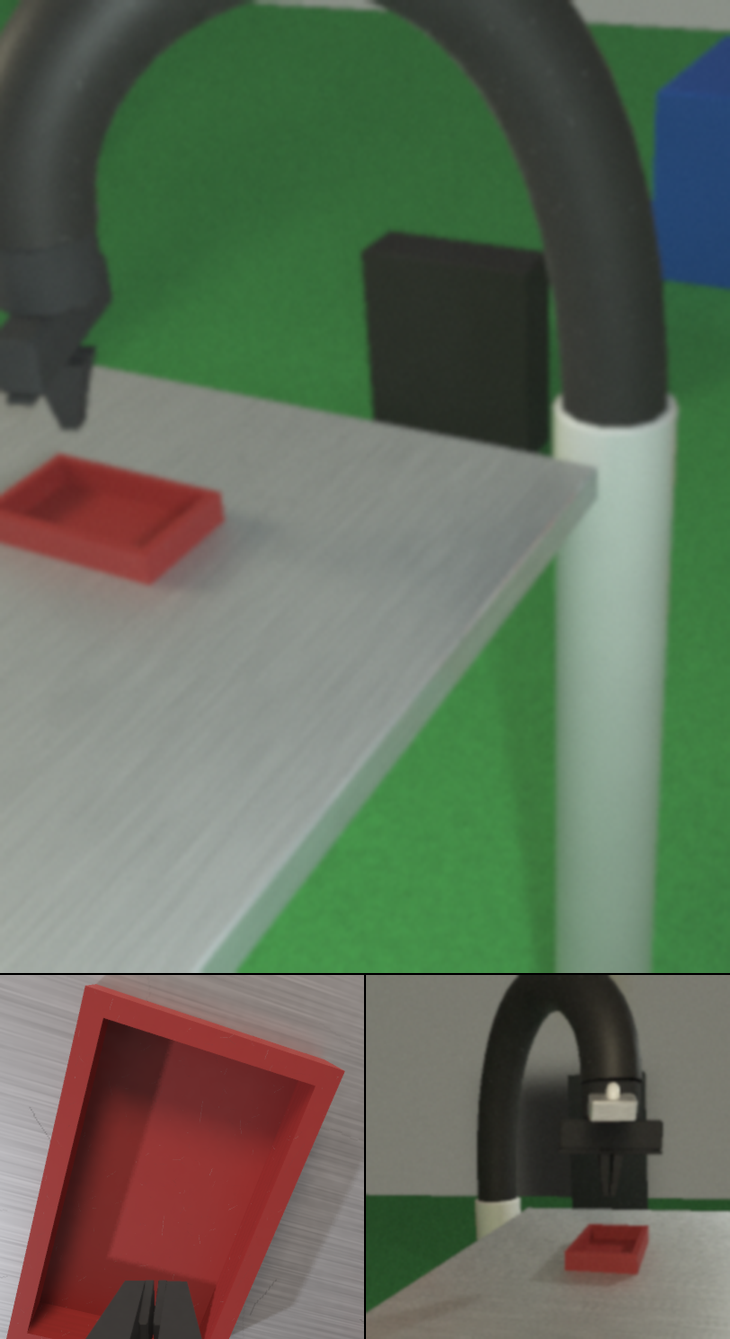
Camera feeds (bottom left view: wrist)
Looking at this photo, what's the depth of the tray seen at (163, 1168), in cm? 19.3 cm.
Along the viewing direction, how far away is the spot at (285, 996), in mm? 174 mm.
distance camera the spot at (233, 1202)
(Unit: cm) 19.9 cm.
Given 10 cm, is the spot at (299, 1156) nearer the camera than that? Nope.
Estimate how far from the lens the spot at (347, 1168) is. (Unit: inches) 7.8 in.
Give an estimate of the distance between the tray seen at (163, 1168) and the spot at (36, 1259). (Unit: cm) 6.0 cm.
